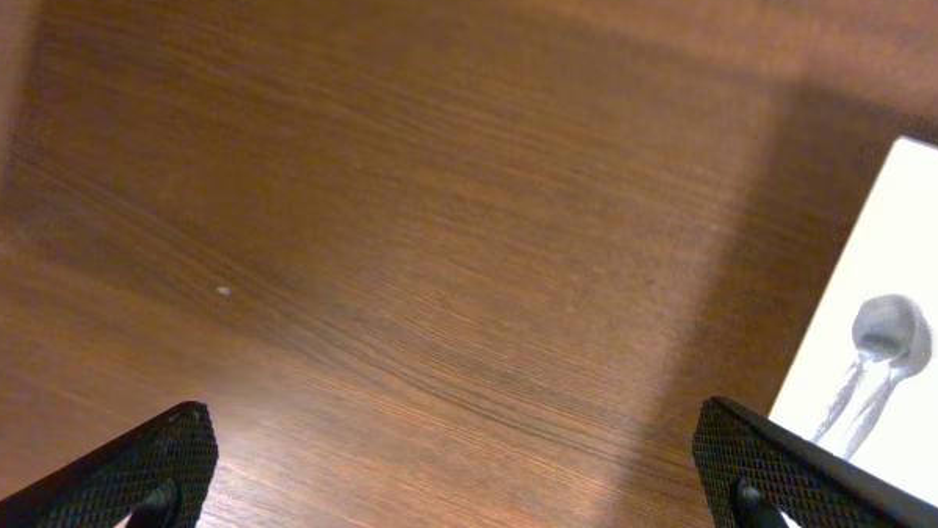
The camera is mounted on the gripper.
Where does the utensil seen at 883,340 sit, left or right, with respect to the gripper? -> Right.
How far must the end effector move forward until its tips are level with the utensil seen at 883,340? -> 16.9 centimetres.
